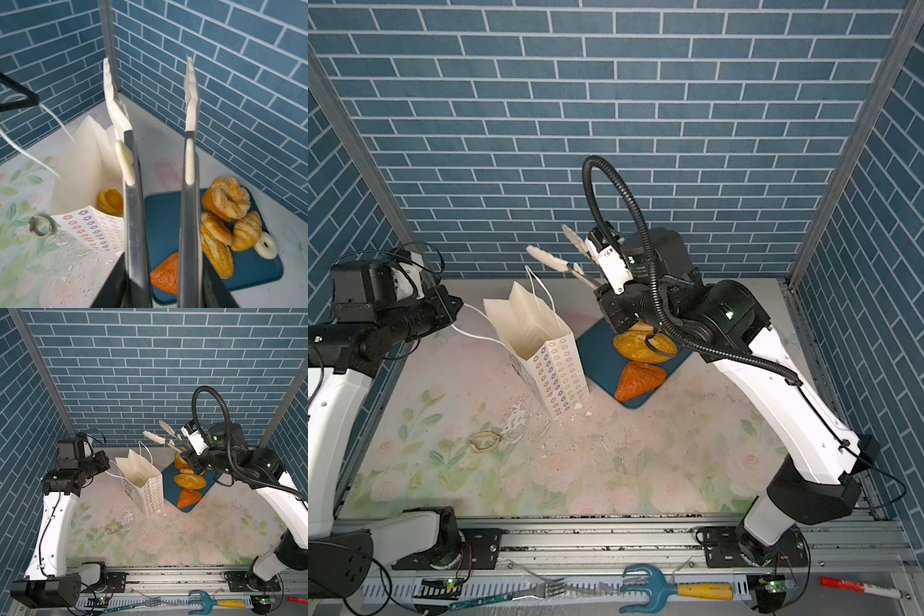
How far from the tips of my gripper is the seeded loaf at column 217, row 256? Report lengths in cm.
approximately 42.3 cm
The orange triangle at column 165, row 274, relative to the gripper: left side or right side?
right
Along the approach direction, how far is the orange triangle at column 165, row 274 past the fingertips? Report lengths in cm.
approximately 20.5 cm
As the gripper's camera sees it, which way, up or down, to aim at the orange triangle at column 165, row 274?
down
